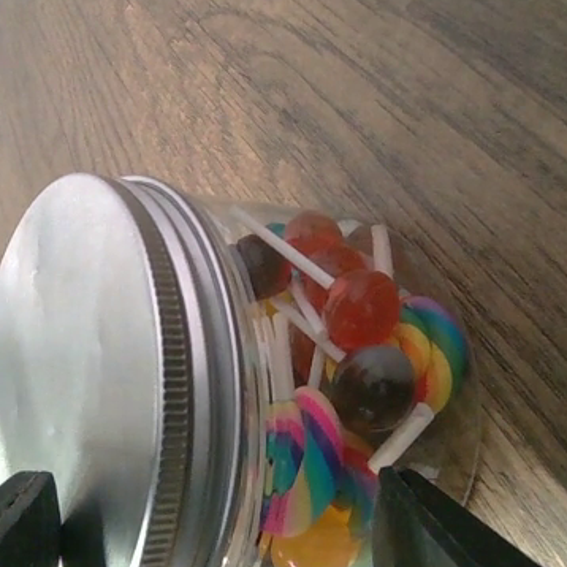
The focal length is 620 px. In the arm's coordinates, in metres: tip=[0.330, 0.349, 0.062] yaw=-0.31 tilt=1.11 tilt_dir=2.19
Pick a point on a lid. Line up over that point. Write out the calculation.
Lid: at (111, 346)
Spot straight below the gripper: (216, 506)
Gap right in the picture ~ -0.001 m
Gap up in the picture ~ 0.025 m
Picture right, in the arm's axes = (cos(yaw), sin(yaw)) = (cos(-0.31), sin(-0.31)) = (0.952, -0.305)
Picture up, in the arm's axes = (-sin(yaw), cos(yaw)) = (0.305, 0.952)
Move = gap right * picture right + gap up * picture up = -0.001 * (0.952, -0.305) + 0.025 * (0.305, 0.952) = (0.007, 0.024) m
Goal = tip + move = (0.330, 0.349) + (0.007, 0.024) = (0.337, 0.373) m
Length of the move = sqrt(0.007**2 + 0.024**2) = 0.025 m
Lined up already (within 0.02 m)? 0.025 >= 0.02, so no
